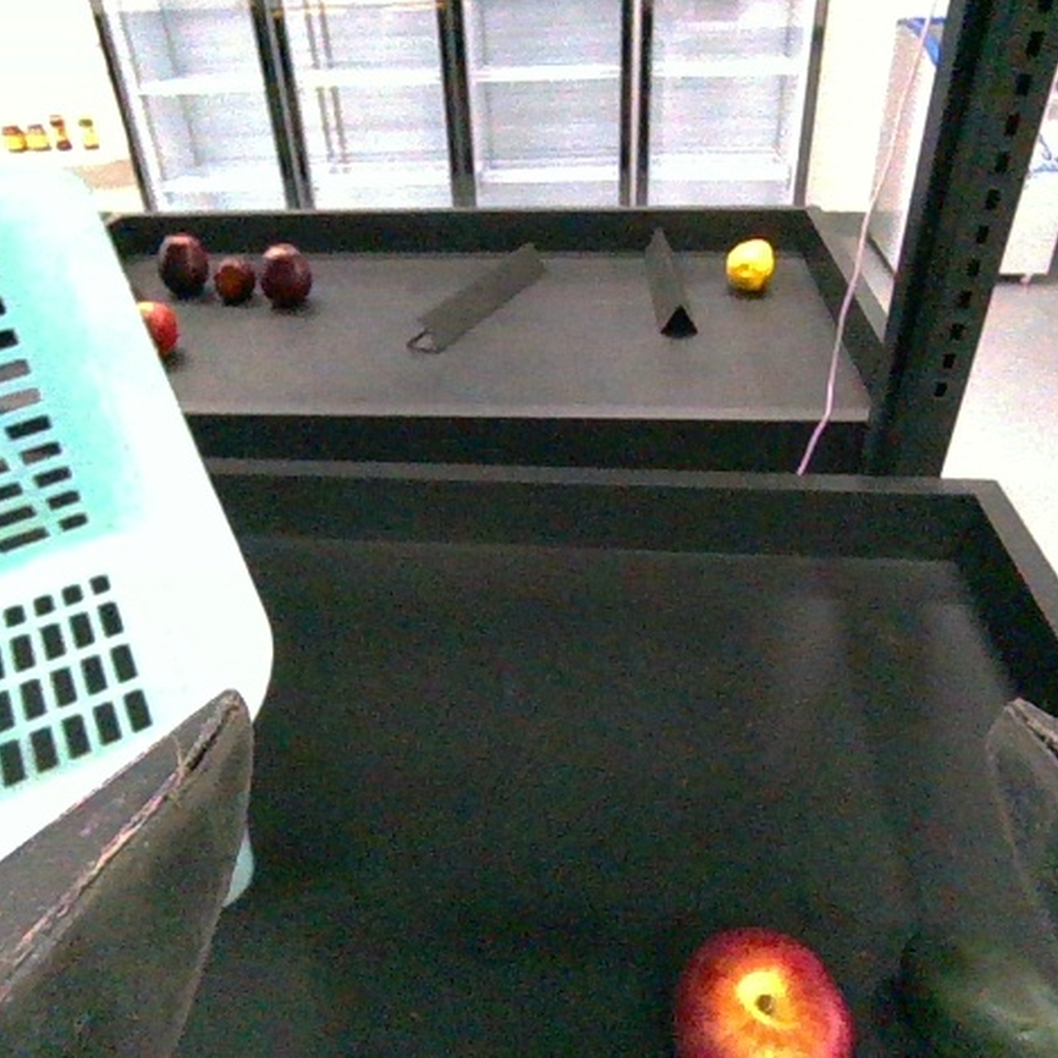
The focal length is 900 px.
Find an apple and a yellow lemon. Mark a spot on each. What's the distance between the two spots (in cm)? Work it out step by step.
Apple: at (759, 995), depth: about 40.3 cm
Yellow lemon: at (750, 262), depth: about 126.8 cm
Offset across the image: about 61.7 cm
Depth offset = 126.8 - 40.3 = 86.5 cm
Distance = sqrt(offset across the image^2 + depth offset^2) = sqrt(61.7^2 + 86.5^2) = 106.3 cm
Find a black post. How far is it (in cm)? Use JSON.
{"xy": [1004, 37], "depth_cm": 57.0}
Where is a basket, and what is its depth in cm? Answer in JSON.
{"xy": [41, 596], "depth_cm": 44.4}
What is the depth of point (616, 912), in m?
0.50
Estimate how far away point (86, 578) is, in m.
0.45
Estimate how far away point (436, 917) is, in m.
0.50
